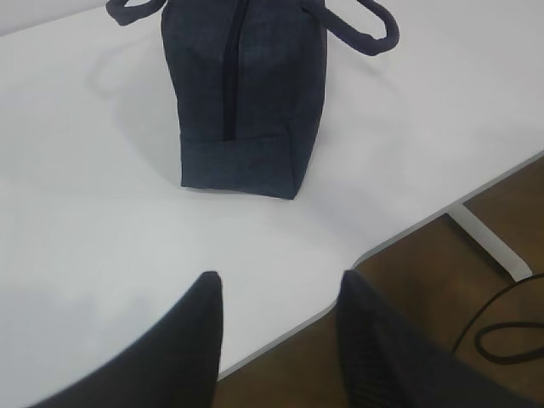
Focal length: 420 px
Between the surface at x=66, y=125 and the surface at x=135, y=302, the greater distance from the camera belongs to the surface at x=66, y=125.
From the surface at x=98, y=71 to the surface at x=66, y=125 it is eleven centimetres.
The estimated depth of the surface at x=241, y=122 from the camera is thirty-eight centimetres.
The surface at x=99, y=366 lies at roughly thirty-six centimetres from the camera.
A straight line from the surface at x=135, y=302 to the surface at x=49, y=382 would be nine centimetres long.
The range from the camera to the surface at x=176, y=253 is forty-two centimetres.
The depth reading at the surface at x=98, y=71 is sixty centimetres.
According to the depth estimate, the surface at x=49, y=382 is thirty-five centimetres from the camera.
